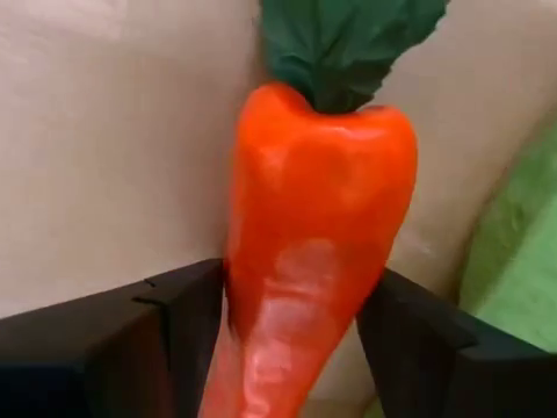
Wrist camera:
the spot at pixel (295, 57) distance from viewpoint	8 cm
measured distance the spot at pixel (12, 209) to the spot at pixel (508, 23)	15 cm
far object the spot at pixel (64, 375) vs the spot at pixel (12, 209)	the spot at pixel (12, 209)
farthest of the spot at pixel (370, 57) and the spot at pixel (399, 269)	the spot at pixel (399, 269)
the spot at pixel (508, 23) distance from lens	11 cm
